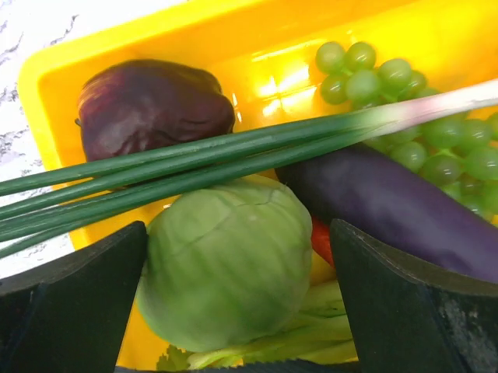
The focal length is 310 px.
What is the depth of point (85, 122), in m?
0.15
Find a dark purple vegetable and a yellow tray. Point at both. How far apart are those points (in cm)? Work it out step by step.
Dark purple vegetable: pixel (152, 109), depth ≈ 14.5 cm
Yellow tray: pixel (233, 35), depth ≈ 16.8 cm
Offset across the image ≈ 6.0 cm
Depth offset = 16.8 - 14.5 = 2.3 cm
Distance = sqrt(offset across the image^2 + depth offset^2) = sqrt(6.0^2 + 2.3^2) = 6.4 cm
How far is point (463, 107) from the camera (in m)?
0.16
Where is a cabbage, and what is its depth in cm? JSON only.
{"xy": [226, 264], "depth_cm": 12.2}
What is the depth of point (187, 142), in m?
0.15
